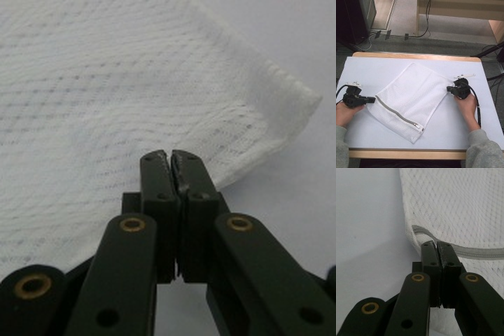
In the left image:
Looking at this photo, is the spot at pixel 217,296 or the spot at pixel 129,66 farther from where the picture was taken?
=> the spot at pixel 129,66
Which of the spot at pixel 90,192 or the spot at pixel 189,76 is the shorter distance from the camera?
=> the spot at pixel 90,192
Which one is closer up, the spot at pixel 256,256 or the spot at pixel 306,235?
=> the spot at pixel 256,256
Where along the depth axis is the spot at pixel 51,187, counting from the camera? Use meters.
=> 0.139 metres
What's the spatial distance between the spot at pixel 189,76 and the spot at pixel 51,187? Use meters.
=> 0.094 metres
